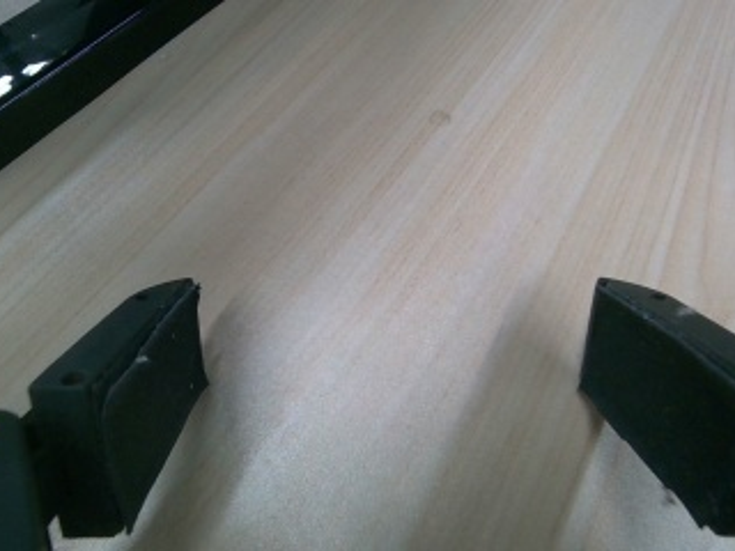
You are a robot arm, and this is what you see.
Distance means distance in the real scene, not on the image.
As the crow flies, the spot at <17, 127> to the spot at <302, 171> is 7 centimetres.
Looking at the spot at <253, 193> and the spot at <462, 393>, the camera sits closer to the spot at <462, 393>.
The z-distance from the camera to the spot at <393, 97> is 14 centimetres.
